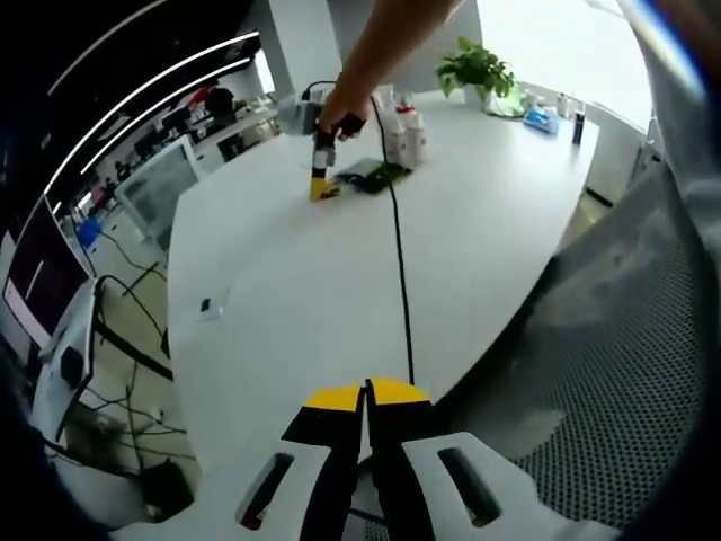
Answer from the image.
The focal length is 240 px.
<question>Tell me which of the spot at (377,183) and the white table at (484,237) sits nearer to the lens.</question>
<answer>the white table at (484,237)</answer>
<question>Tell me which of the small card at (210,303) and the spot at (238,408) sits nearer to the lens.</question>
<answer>the spot at (238,408)</answer>
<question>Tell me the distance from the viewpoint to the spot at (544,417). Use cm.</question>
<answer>14.8cm</answer>
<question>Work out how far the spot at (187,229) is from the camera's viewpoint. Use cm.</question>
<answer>52.5cm</answer>
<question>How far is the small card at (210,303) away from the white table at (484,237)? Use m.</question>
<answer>0.432m</answer>
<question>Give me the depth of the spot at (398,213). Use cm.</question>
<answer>37.8cm</answer>
